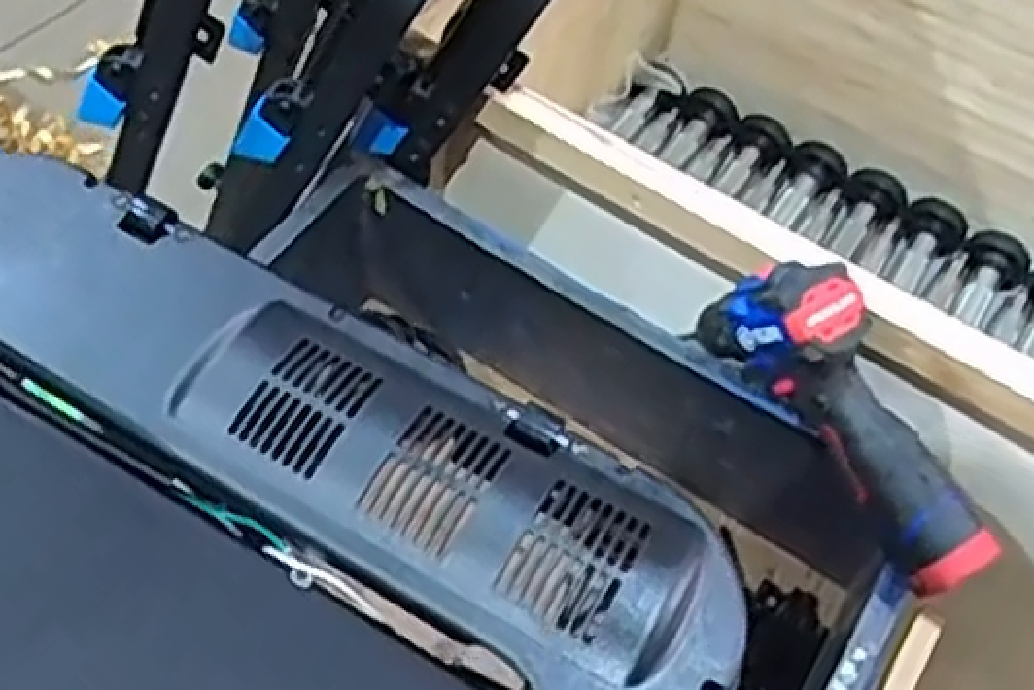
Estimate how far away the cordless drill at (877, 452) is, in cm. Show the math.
Edge pixels: (740, 280), (992, 562)
Real size ~ 22.9 cm
Size in the image = sqrt((992 - 740)**2 + (562 - 280)**2) = 378 px
Focal length ~ 1240 px
Distance = focal length * real size / size in the image = 1240 * 22.9 / 378 = 75.1 cm
